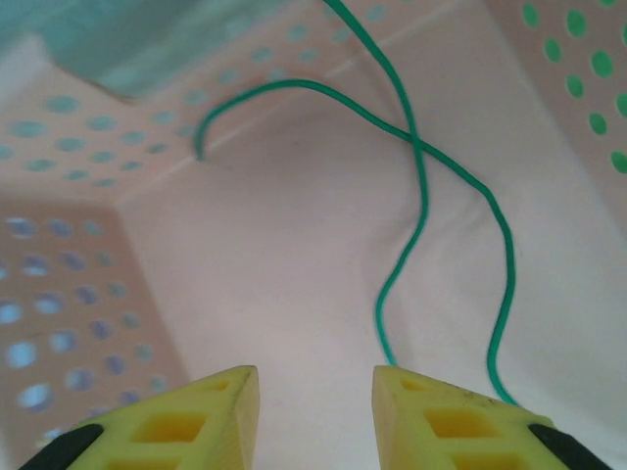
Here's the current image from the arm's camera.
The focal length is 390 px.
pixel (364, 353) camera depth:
0.164m.
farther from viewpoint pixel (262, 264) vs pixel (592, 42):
Pixel (262, 264).
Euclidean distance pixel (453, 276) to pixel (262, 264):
0.082m.
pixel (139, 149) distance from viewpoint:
0.158m.
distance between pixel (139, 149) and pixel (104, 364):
0.087m.
